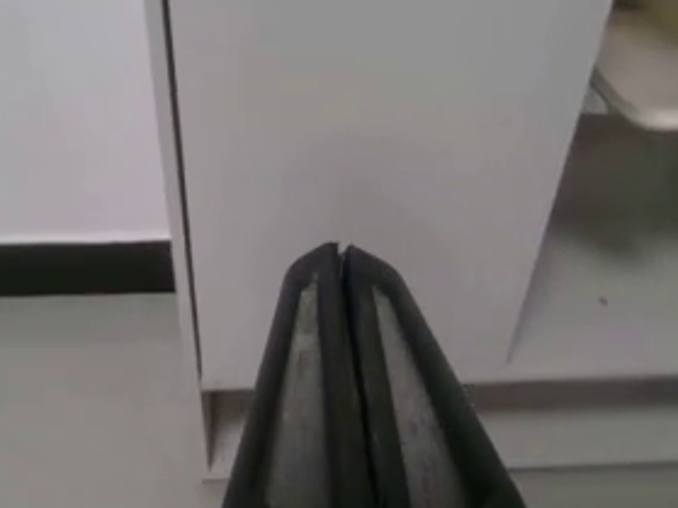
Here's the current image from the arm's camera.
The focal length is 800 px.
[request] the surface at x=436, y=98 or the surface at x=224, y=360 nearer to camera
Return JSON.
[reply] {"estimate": "surface at x=436, y=98"}
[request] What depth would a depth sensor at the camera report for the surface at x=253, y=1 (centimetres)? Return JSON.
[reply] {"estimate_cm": 41.6}
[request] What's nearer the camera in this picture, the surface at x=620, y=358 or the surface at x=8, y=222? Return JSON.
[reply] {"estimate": "surface at x=620, y=358"}
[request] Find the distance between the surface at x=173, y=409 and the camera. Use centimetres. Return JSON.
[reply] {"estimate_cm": 76.6}
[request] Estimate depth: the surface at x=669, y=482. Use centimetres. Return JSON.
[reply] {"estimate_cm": 75.4}
